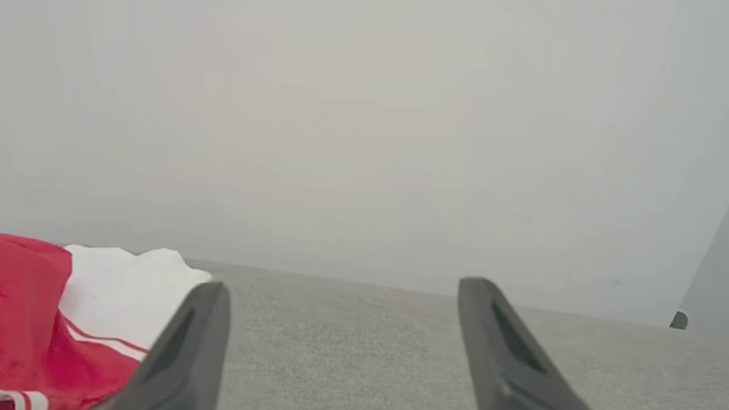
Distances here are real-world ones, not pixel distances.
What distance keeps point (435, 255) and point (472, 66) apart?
0.755 feet

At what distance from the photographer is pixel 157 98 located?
628 millimetres

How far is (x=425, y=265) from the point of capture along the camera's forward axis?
28.62 inches

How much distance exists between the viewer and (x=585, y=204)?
712 mm

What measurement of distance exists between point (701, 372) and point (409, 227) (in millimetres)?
349

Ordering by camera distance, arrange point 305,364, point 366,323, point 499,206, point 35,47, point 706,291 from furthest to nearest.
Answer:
point 706,291
point 499,206
point 35,47
point 366,323
point 305,364

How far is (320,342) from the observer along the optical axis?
1.275 ft

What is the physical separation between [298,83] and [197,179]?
0.162m

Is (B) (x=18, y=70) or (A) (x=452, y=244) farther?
(A) (x=452, y=244)

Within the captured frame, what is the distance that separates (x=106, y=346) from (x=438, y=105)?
1.458ft

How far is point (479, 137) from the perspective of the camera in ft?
2.198

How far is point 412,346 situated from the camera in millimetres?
404

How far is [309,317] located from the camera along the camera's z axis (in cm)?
42.1

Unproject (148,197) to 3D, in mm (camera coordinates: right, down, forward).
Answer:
(-251, -9, 668)

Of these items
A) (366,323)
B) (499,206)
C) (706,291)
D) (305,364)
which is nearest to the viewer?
(305,364)

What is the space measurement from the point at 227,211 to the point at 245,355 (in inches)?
13.52

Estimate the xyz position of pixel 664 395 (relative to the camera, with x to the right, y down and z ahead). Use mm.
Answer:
(215, 137, 405)

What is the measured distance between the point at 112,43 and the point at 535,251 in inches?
21.44

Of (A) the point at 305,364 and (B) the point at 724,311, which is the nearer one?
(A) the point at 305,364

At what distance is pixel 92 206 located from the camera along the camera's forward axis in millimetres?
668

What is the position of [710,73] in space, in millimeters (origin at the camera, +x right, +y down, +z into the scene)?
(392, -149, 661)

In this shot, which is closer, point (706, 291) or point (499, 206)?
point (499, 206)

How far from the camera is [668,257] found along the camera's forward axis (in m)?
0.748
